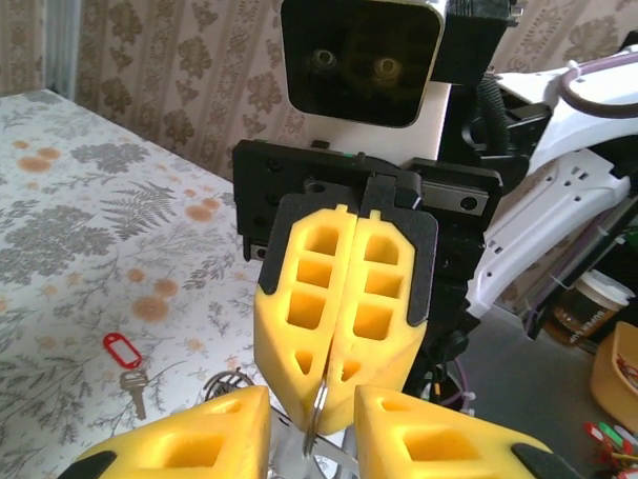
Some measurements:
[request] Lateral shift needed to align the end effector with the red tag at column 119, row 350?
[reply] left 0.190 metres
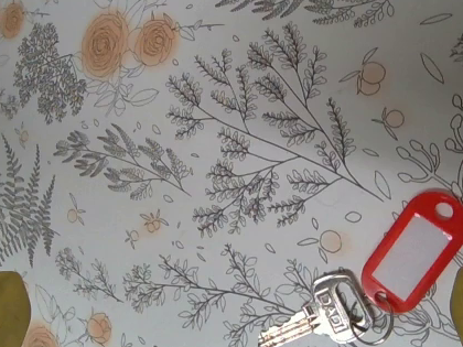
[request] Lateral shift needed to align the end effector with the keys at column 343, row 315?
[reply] right 0.041 metres
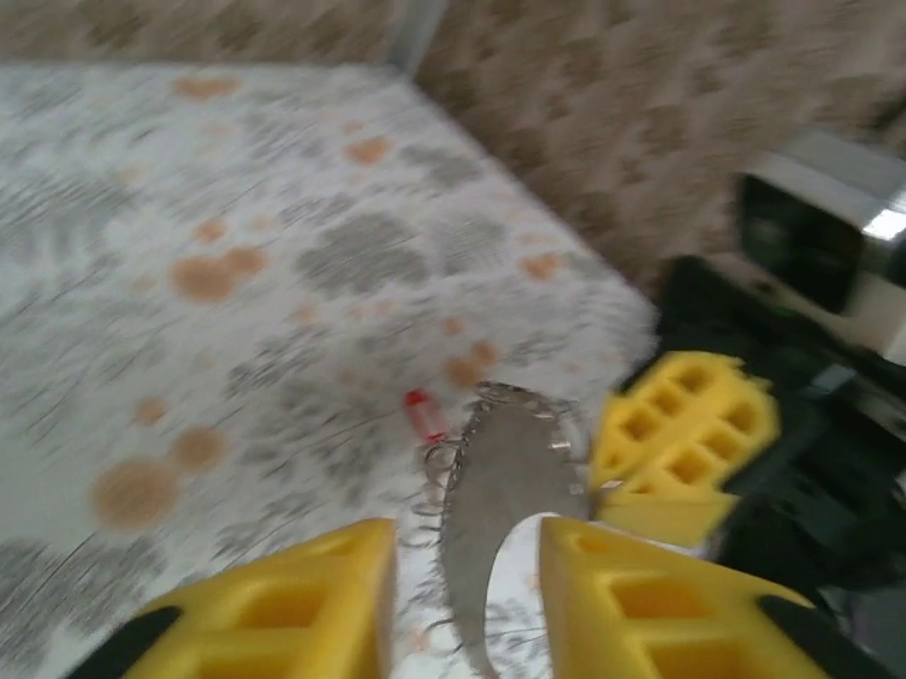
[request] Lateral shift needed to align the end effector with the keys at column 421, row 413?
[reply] left 0.031 metres
